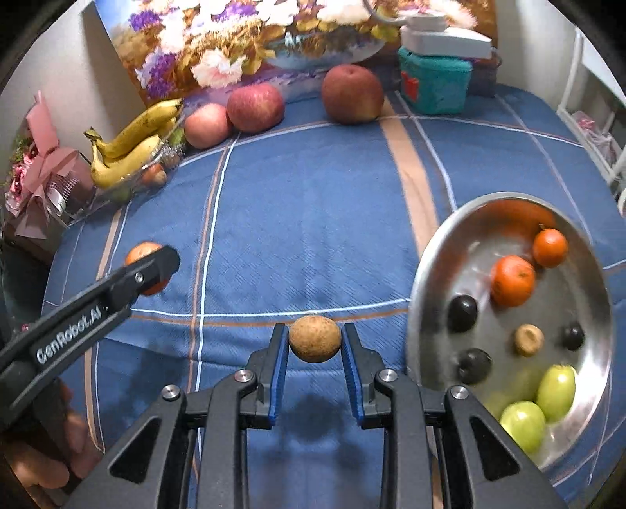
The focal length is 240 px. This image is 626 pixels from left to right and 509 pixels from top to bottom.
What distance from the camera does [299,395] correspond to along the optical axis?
159mm

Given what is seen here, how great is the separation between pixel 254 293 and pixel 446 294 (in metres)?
0.153

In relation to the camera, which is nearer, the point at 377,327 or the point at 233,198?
the point at 377,327

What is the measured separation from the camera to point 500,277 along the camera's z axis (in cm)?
13.4

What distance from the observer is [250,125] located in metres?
0.270

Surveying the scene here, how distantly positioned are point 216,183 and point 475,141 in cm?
31.9

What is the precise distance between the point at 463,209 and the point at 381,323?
106mm

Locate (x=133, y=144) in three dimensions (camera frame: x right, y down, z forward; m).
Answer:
(-0.281, -0.196, 0.261)

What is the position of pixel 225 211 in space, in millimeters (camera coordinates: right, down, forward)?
(-93, -61, 239)

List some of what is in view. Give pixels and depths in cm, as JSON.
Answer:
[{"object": "small brown round fruit", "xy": [313, 338], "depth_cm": 11.1}]

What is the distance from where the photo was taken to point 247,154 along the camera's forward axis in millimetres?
269

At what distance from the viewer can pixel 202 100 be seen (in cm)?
28.8

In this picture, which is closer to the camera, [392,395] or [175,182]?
[392,395]

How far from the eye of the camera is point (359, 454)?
0.132m

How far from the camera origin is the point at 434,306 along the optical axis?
149mm

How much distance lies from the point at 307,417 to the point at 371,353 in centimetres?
9.6

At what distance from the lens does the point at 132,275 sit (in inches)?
3.87

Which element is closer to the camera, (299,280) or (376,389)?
(376,389)
